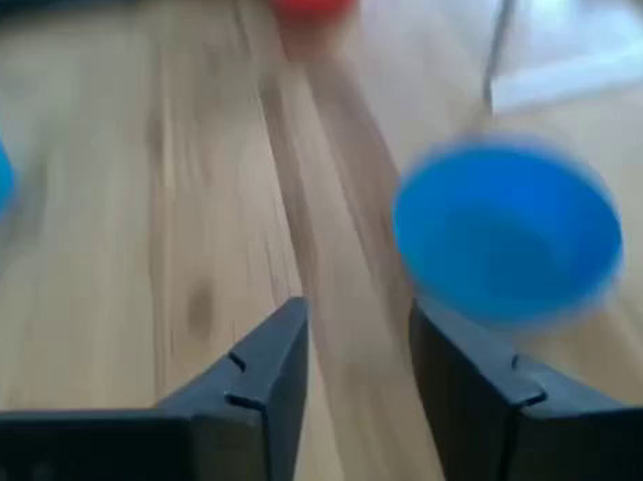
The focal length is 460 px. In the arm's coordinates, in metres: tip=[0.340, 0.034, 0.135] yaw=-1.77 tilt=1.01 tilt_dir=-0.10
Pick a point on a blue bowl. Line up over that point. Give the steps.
Blue bowl: at (506, 237)
Spot straight below the gripper: (392, 458)
Error right in the image ≈ 0.084 m
Error up in the image ≈ 0.126 m
Image right, in the arm's axes = (cos(yaw), sin(yaw)) = (cos(-1.77), sin(-1.77)) = (-0.198, -0.980)
Image up, in the arm's axes = (-sin(yaw), cos(yaw)) = (0.980, -0.198)
Move = error right * image right + error up * image up = 0.084 * (-0.198, -0.980) + 0.126 * (0.980, -0.198) = (0.107, -0.107) m
Target = tip + move = (0.340, 0.034) + (0.107, -0.107) = (0.447, -0.073) m
Distance to move = sqrt(0.107^2 + (-0.107)^2) = 0.151 m
Already lined up (within 0.02 m)? 0.151 >= 0.02, so no
